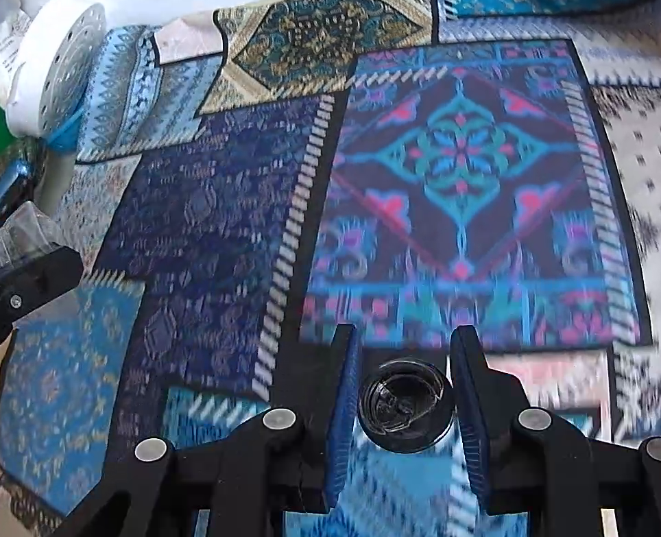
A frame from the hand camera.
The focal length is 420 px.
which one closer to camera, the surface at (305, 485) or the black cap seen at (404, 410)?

The surface at (305, 485).

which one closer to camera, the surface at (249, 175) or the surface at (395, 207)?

The surface at (395, 207).

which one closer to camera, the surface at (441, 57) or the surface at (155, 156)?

The surface at (441, 57).

